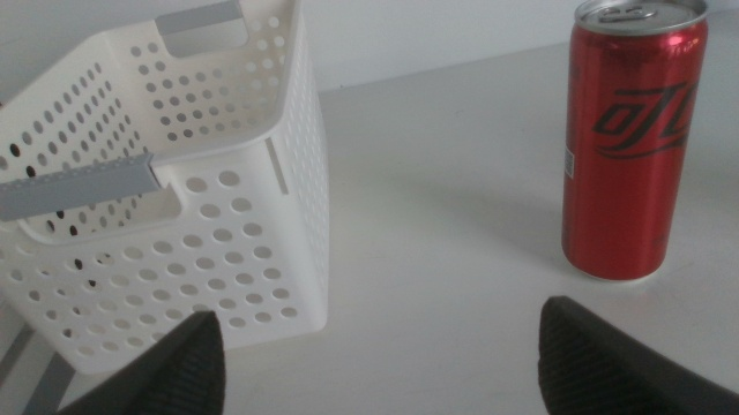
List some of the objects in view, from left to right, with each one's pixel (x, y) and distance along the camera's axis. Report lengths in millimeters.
1. white plastic basket: [166, 168], 230 mm
2. red soda can: [635, 66], 222 mm

